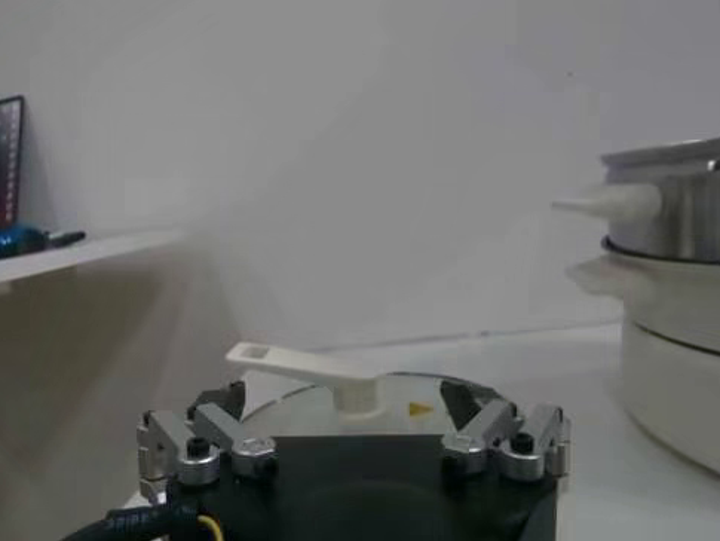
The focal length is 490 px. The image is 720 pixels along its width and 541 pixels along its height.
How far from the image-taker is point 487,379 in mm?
549

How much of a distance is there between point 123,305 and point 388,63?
20.74 inches

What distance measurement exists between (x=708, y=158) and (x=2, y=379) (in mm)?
981

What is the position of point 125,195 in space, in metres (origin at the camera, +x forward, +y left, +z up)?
(0.699, 0.350, 0.112)

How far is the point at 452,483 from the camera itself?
5.91 inches

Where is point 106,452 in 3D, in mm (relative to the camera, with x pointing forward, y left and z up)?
(793, 434, -311)

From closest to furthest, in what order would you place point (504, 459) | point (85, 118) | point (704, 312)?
point (504, 459)
point (704, 312)
point (85, 118)

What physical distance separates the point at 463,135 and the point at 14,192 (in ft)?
2.067

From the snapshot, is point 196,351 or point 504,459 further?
point 196,351

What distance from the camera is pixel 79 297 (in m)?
0.737

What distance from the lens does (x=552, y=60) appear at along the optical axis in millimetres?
622

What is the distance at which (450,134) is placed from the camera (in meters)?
0.648

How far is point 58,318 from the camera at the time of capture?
747 mm

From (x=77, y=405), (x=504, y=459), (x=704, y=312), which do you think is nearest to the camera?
(x=504, y=459)

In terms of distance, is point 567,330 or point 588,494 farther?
point 567,330

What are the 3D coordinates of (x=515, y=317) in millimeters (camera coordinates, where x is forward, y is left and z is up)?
(690, -213, -64)

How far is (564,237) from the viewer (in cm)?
66.2

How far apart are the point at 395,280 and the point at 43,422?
0.652m

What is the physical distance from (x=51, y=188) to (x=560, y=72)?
73.2cm

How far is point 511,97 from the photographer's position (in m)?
0.634

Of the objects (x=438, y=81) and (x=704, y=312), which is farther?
(x=438, y=81)

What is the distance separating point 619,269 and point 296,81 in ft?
1.533

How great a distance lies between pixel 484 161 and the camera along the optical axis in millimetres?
652
